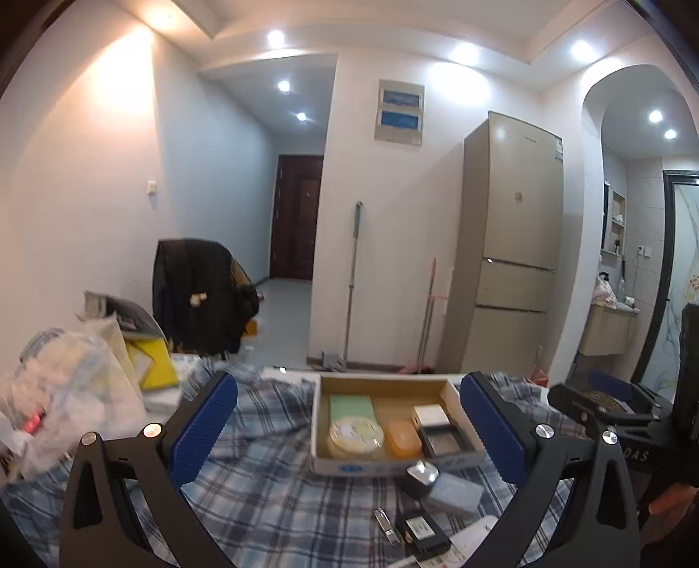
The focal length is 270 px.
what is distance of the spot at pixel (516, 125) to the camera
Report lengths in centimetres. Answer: From the viewpoint of this photo, the spot at pixel (516, 125) is 102.1 centimetres away.
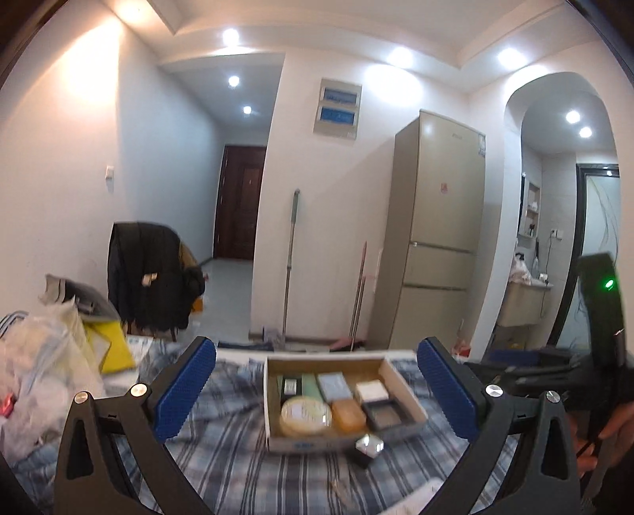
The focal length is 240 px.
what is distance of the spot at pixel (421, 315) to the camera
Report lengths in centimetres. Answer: From the viewpoint of this photo, the spot at pixel (421, 315) is 140.0 centimetres away.
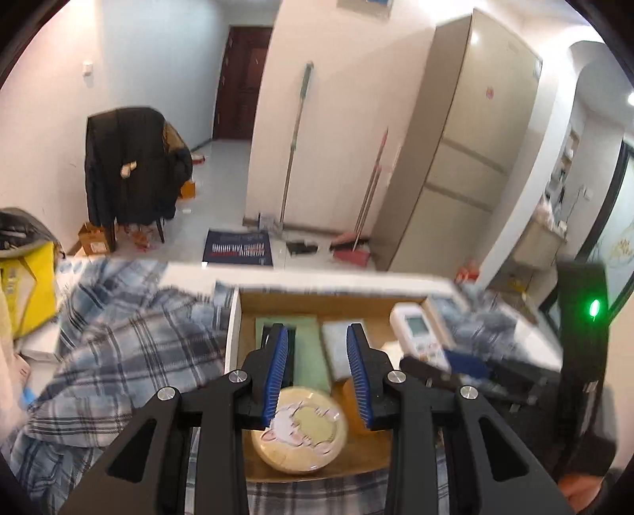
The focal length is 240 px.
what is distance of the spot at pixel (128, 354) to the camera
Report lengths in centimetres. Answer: From the viewpoint of this photo, the spot at pixel (128, 354) is 17.2 centimetres away.
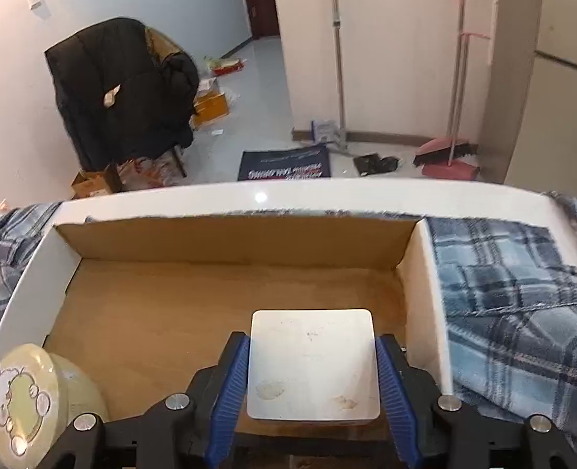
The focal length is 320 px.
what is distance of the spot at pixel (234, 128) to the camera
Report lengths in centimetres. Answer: From the viewpoint of this photo, the spot at pixel (234, 128) is 188.0 centimetres away.
